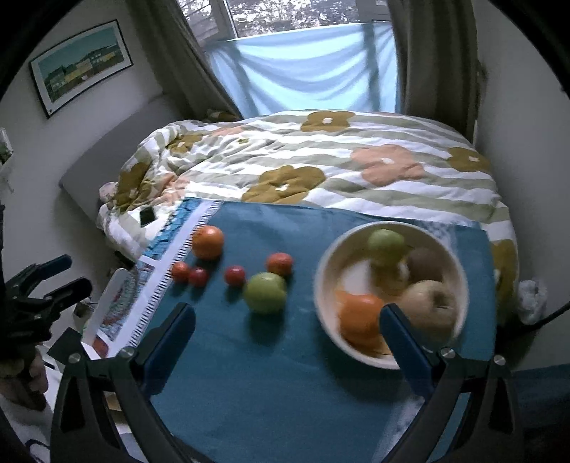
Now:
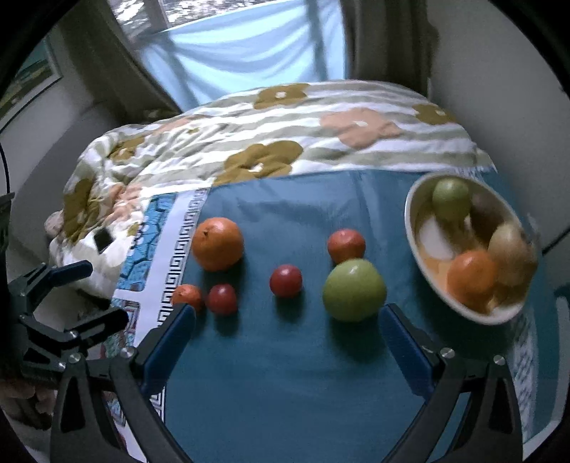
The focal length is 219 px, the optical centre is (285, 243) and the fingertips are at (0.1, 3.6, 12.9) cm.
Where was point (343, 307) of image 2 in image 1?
[253, 302]
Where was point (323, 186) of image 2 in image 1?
[295, 218]
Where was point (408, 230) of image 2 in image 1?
[322, 264]
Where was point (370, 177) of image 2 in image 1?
[335, 217]
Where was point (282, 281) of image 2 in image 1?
[230, 275]
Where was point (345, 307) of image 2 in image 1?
[254, 302]
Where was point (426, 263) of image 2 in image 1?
[335, 292]
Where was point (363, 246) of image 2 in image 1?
[288, 267]
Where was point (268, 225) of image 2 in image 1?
[244, 238]
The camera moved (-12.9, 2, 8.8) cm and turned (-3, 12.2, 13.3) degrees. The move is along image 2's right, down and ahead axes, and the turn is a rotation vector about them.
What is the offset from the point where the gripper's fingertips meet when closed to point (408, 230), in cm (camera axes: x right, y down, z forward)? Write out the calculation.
Match in image 1: (322, 264)
Lens distortion: too large to triangulate
Depth by eye ≈ 18.9 cm
Right of the camera ≈ 11.9 cm
Down from the camera ≈ -1.2 cm
From the fingertips = (right, down, depth) − fingertips = (11.9, -1.2, 18.9) − (0.1, 3.6, 12.9) = (11.8, -4.8, 6.0) cm
Between the fingers? no
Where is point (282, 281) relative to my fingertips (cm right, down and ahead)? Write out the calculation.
Match in image 1: (230, 275)
Lens distortion: small
Without the rotation = (230, 275) rotated by (3, -12.2, -13.3) degrees = (186, 284)
Disparity in x = 186 − 282 = -96 px
Pixels from centre = 186 − 285 = -99 px
Depth = (focal length × move right − pixels from centre × move ahead) ÷ disparity = (219 × (-12.9) − (-99) × 8.8) ÷ (-96) = (-2825.1 − (-871.2)) ÷ (-96) = -1953.9 ÷ (-96) = 20.4 cm
Right of the camera = (x − centre x) × depth ÷ focal length = (282 − 285) × 20.4 ÷ 219 = -0.3 cm
Down from the camera = (y − centre y) × depth ÷ focal length = (281 − 243) × 20.4 ÷ 219 = 3.5 cm
From the fingertips = (right, down, depth) − fingertips = (-0.3, 3.5, 20.4) − (0.1, 3.6, 12.9) = (-0.4, -0.1, 7.5) cm
Between the fingers? no
